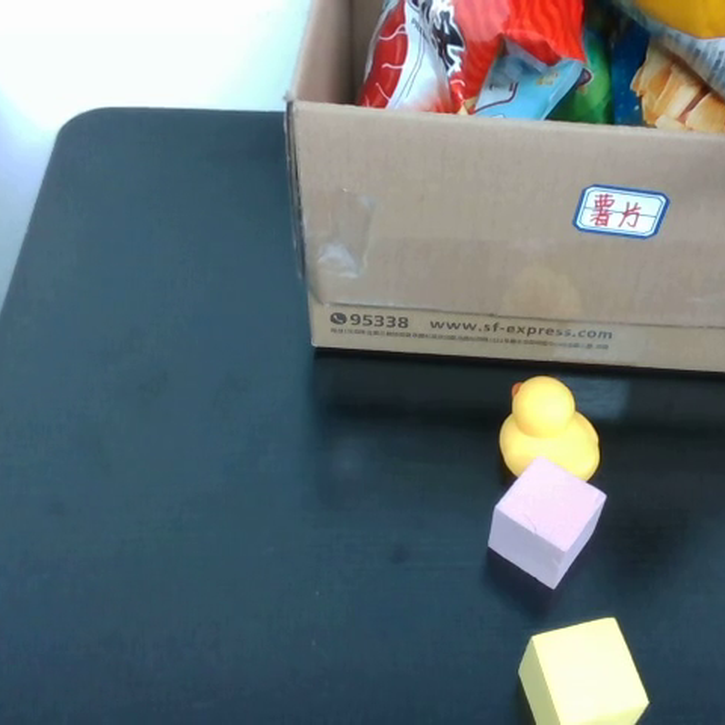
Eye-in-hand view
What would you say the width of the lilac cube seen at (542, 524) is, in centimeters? 4.1
